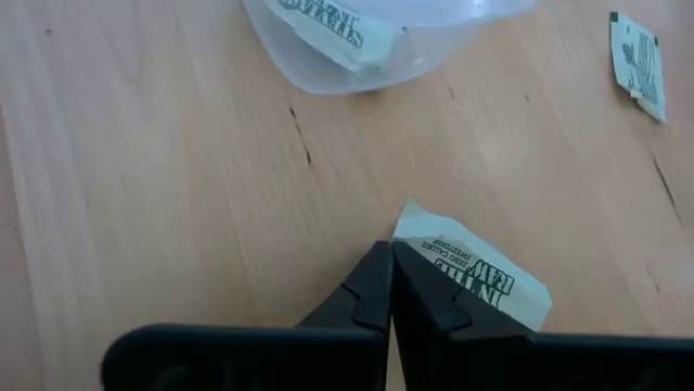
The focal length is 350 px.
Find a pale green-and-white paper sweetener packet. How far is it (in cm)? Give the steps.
Position in the image: (461, 254)
Endpoints: (401, 214), (548, 313)
Apparent size = √((548 − 401)² + (313 − 214)²) = 177 px
Actual size ≈ 6.3 cm
Distance = focal length × actual size / apparent size = 350 × 6.3 / 177 = 12.5 cm
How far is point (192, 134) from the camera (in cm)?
10.4
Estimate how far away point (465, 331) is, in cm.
5.7
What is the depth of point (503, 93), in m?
0.148
